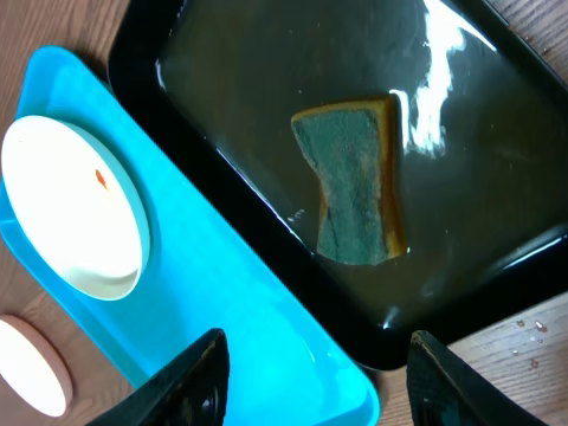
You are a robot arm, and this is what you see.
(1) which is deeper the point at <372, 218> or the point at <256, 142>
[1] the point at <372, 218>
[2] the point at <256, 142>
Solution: 2
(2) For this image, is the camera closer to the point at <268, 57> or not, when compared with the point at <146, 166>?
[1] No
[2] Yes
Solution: 2
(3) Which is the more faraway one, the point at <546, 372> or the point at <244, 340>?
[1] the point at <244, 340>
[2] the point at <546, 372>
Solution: 1
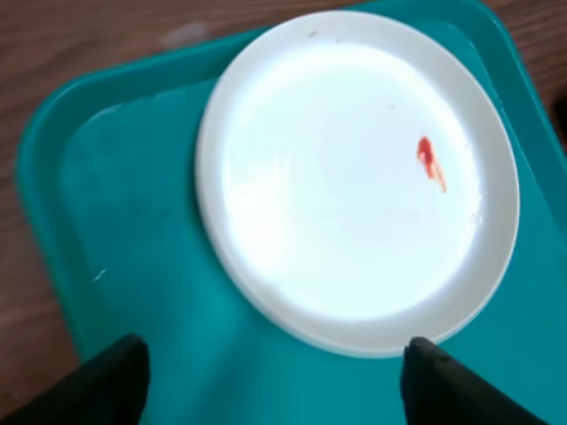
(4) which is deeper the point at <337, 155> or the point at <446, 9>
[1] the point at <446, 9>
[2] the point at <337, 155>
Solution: 1
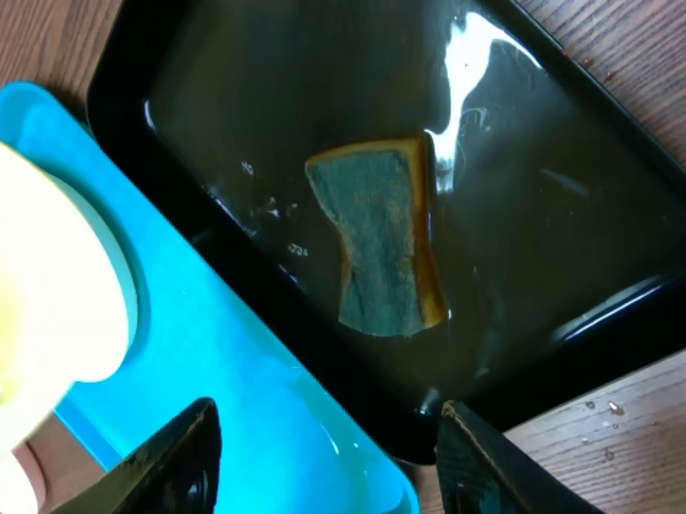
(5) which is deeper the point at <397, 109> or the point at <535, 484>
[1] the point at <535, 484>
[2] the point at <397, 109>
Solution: 2
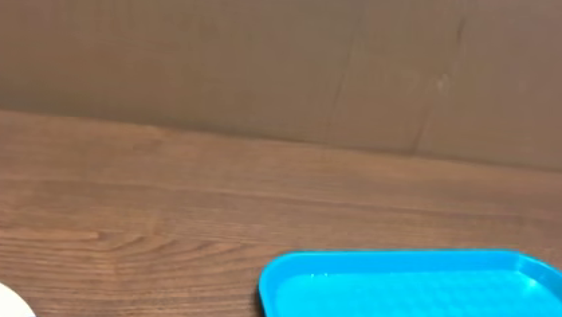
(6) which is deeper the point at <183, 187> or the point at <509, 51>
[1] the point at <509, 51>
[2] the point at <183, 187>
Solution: 1
